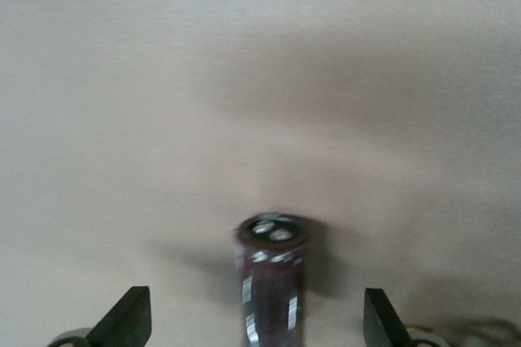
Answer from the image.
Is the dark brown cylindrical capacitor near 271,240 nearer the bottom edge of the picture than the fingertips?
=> no
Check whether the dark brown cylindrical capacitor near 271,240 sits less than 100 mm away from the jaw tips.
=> yes
